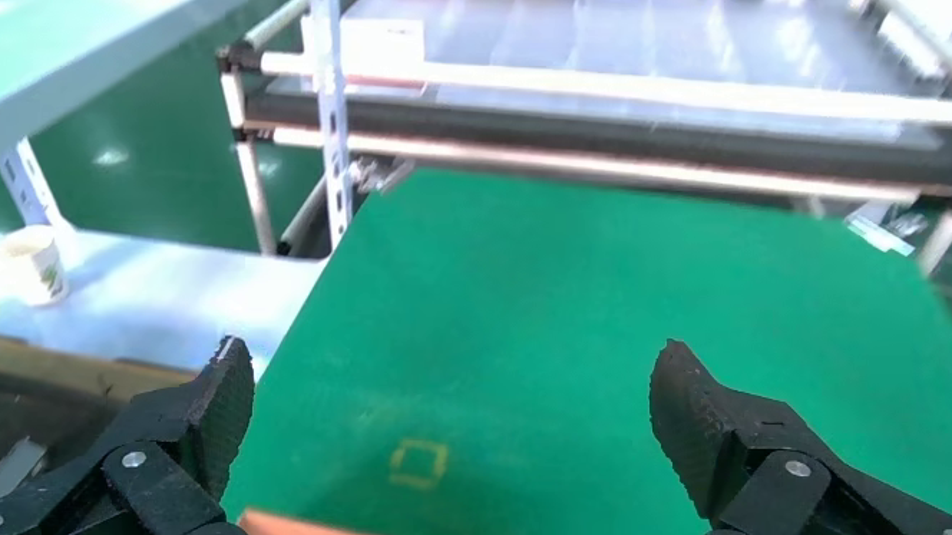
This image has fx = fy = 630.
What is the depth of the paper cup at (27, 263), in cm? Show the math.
Actual span ≈ 9.8 cm
Edges: (18, 230), (39, 305)
Span in the image = √((39 − 18)² + (305 − 230)²) = 78 px
Distance = focal length × actual span / span in the image = 630 × 9.8 / 78 = 79.2 cm
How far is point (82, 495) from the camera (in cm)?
10.6
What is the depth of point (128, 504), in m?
0.10
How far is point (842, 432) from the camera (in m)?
0.48
